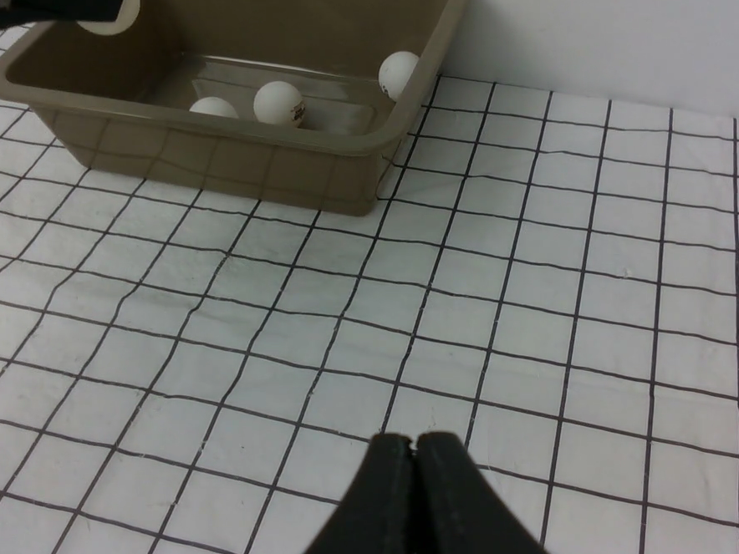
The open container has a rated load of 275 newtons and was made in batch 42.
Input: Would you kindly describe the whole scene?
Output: An open olive-brown container with several white balls in it stands on a white surface marked with a black grid. Dark gripper parts show at the bottom edge, and another dark object with a pale round item beside it is at the top left. Most of the surface in front of the container is empty.
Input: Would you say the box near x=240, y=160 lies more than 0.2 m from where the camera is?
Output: Yes.
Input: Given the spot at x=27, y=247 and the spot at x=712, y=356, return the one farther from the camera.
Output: The spot at x=27, y=247.
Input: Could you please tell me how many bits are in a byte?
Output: Eight bits
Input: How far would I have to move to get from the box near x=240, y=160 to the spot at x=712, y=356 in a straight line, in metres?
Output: 0.328 m.
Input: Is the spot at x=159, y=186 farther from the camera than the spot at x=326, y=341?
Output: Yes.
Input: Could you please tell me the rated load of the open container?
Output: The open container has a rated load of 275 newtons.
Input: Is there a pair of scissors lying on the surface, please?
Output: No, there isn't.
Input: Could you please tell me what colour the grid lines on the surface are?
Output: Black
